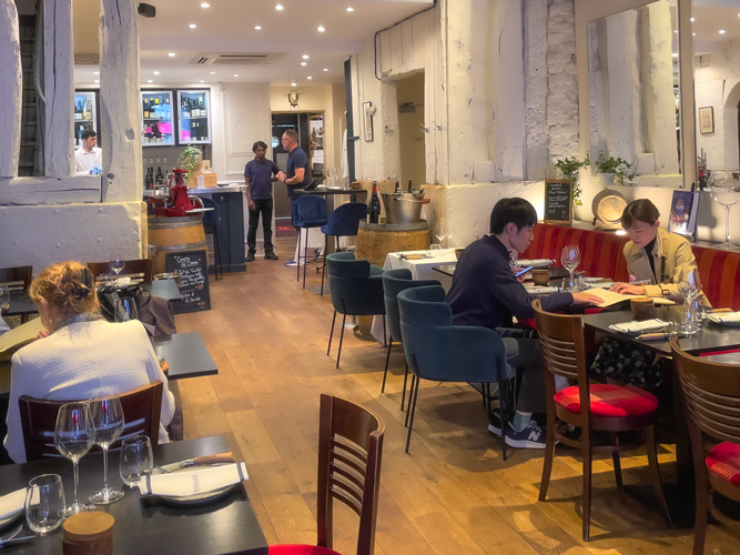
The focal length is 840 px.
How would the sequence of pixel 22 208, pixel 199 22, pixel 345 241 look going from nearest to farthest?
pixel 22 208
pixel 199 22
pixel 345 241

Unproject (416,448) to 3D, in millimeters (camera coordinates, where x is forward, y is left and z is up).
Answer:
(4510, -252, -924)

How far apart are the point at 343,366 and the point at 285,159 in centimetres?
1182

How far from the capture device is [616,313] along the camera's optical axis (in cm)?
398

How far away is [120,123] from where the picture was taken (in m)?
6.14

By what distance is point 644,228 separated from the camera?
4.57m

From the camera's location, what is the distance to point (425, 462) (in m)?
4.32

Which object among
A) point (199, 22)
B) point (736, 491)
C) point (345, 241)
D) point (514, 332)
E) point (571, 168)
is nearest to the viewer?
point (736, 491)

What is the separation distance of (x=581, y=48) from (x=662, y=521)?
505cm

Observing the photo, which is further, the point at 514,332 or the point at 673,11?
the point at 673,11

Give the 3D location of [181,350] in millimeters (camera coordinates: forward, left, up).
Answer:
(3574, 803, -310)

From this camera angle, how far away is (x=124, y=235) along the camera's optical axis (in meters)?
6.09

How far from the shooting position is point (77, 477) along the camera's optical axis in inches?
80.1

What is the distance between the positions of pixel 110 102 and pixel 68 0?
74 centimetres

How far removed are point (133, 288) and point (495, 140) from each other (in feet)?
14.0

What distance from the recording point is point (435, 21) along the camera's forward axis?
7975 millimetres

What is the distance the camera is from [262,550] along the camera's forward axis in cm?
180

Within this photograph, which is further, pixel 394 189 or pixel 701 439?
pixel 394 189

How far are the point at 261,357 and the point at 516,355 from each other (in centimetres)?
276

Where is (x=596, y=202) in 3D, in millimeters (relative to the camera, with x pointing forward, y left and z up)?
(7015, -1902, 629)

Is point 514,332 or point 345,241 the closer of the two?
point 514,332

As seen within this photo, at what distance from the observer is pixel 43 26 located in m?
5.83

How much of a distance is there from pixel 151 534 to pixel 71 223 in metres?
4.51
